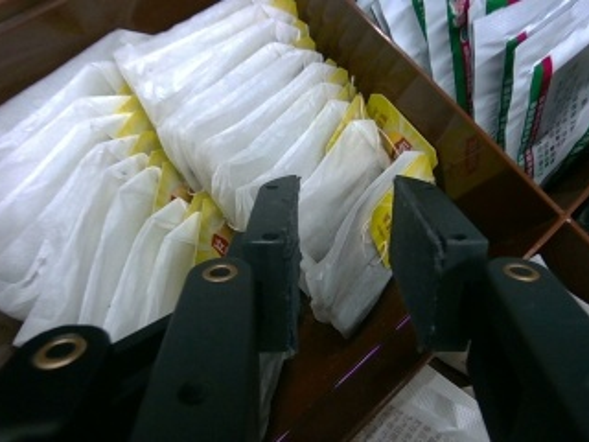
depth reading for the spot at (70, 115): 4.5 inches
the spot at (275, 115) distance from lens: 4.6 inches
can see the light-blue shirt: no
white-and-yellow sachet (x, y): (361, 197)
